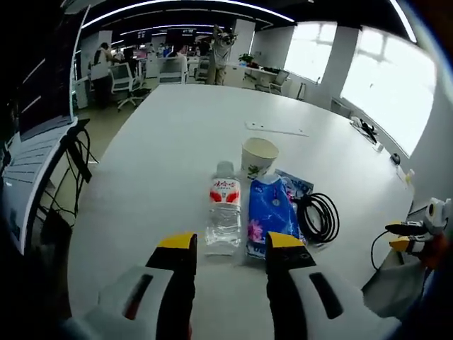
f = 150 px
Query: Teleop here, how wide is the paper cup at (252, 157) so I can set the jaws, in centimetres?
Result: 6.2 cm
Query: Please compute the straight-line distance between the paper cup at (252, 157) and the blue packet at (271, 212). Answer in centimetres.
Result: 10.3 cm
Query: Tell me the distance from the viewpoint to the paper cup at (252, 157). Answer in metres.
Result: 0.269 m
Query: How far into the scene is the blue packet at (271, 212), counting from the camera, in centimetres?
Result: 23.6 cm
